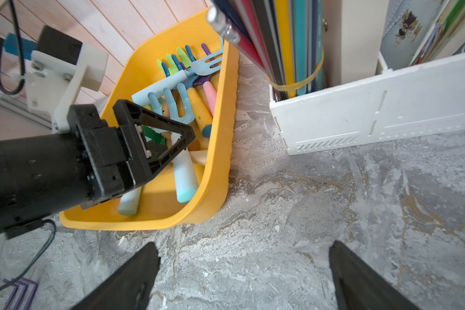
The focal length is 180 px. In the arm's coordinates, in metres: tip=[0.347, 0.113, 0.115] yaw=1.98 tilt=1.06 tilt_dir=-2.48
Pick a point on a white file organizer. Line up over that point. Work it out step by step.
White file organizer: pixel (448, 94)
Going straight down, the gripper lands at: (289, 258)
Gap right in the image ≈ 0.142 m
Gap up in the image ≈ 0.096 m
Image right, in the arm's axes = (cos(yaw), sin(yaw)) = (cos(1.98), sin(1.98)) = (-0.398, 0.917)
Image up, in the arm's axes = (-sin(yaw), cos(yaw)) = (-0.917, -0.398)
Move = gap right · image right + gap up · image up = 0.142 · (-0.398, 0.917) + 0.096 · (-0.917, -0.398) = (-0.145, 0.092) m
New position = tip + move = (0.347, 0.113) + (-0.145, 0.092) = (0.202, 0.205) m
Length of the move = √((-0.145)² + 0.092²) = 0.172 m
Lined up to begin with (within 0.02 m)? 0.172 ≥ 0.02, so no
